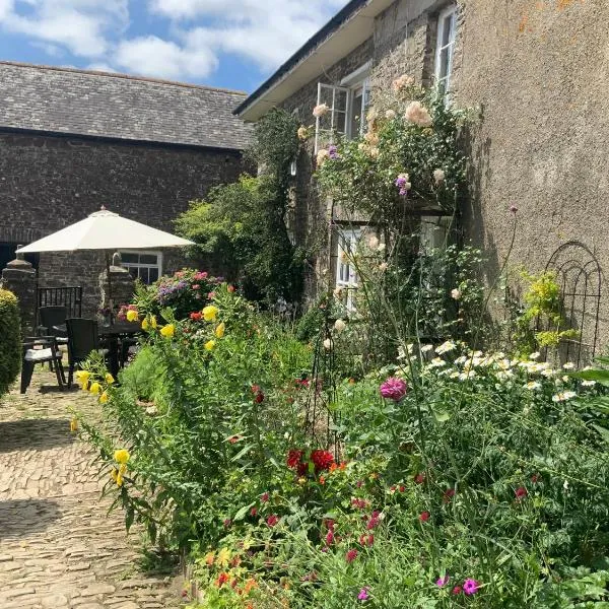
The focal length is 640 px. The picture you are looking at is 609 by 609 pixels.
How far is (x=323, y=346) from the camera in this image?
5625 millimetres

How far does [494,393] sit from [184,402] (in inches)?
67.3

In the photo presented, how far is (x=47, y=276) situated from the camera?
15.8 m

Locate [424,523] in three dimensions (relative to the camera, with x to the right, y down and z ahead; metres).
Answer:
(0.47, 0.86, 2.51)

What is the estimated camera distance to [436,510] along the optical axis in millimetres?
2740

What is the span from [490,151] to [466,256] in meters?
1.04

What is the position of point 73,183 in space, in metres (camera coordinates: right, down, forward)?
(-5.72, -3.01, 15.88)

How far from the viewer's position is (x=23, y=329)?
1084cm

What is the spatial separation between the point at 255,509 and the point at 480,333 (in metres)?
3.65

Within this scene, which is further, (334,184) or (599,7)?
(334,184)

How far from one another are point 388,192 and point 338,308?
1386mm

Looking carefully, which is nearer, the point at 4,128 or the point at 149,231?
the point at 149,231

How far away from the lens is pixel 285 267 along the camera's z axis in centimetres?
1180

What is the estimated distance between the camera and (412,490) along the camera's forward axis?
2.70 metres

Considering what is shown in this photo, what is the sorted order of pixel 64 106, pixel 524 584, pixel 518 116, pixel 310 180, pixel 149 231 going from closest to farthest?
1. pixel 524 584
2. pixel 518 116
3. pixel 149 231
4. pixel 310 180
5. pixel 64 106

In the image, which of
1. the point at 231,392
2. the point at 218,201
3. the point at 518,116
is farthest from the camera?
the point at 218,201

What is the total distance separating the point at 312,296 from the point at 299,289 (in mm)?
583

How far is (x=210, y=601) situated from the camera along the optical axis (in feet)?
9.01

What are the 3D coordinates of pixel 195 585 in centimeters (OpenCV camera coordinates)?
(-52, 134, 307)

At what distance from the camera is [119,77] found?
61.1 feet

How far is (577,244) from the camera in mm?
5098

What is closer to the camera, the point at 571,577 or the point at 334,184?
the point at 571,577

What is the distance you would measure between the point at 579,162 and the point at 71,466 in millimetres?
4803
